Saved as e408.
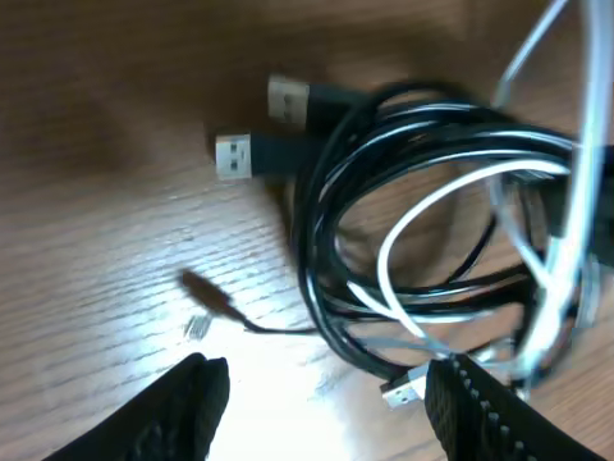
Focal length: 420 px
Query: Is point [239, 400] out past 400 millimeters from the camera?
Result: no
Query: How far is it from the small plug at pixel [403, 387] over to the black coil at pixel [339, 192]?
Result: Straight line: 81 millimeters.
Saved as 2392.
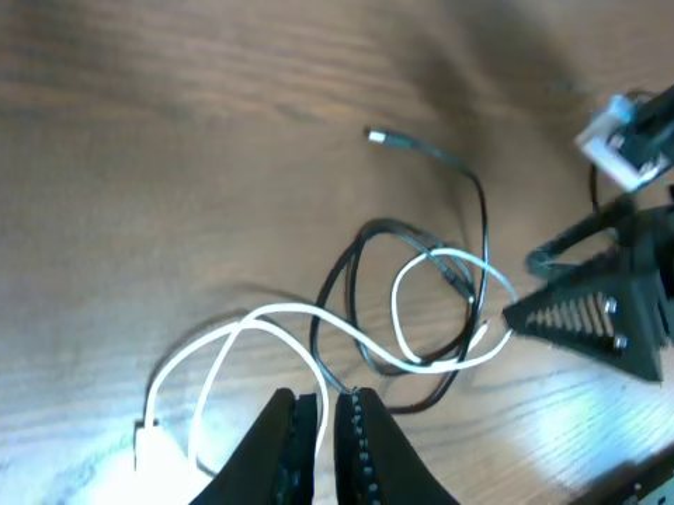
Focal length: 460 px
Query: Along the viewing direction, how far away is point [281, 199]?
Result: 318 millimeters, roughly.
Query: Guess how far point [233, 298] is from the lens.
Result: It's about 296 millimeters away.
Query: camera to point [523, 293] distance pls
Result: Point [523, 293] sits about 433 millimeters away.
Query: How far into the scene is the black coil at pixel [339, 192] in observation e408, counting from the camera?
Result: 135 millimeters, roughly.
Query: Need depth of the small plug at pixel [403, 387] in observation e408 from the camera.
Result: Maybe 159 millimeters.
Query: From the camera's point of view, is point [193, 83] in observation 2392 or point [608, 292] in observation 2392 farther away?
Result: That's point [193, 83] in observation 2392.
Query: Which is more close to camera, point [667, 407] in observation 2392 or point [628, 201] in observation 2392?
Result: Pretty sure it's point [628, 201] in observation 2392.
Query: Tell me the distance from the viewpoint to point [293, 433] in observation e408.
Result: Roughly 189 millimeters.
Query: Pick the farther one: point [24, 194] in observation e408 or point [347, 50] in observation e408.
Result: Point [347, 50] in observation e408 is deeper.
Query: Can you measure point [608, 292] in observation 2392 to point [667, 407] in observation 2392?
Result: They're about 451 millimeters apart.
